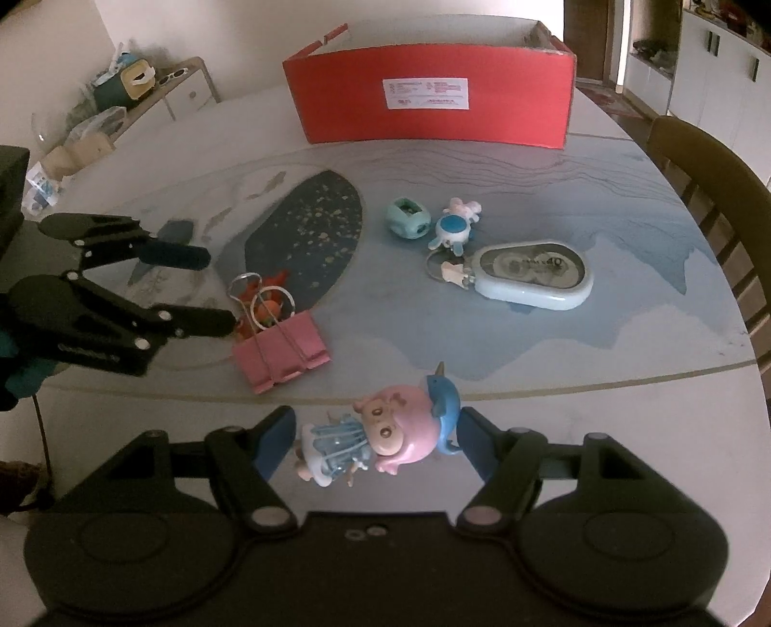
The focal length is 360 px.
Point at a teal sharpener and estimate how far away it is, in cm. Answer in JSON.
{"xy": [408, 220], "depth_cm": 24.0}
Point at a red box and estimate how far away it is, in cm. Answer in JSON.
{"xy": [434, 102], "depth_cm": 29.1}
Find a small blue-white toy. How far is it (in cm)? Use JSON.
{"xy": [456, 227], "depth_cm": 23.1}
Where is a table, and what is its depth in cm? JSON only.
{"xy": [627, 347], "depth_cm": 18.1}
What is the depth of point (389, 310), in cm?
22.5
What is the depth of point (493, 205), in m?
0.264
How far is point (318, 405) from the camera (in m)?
0.198
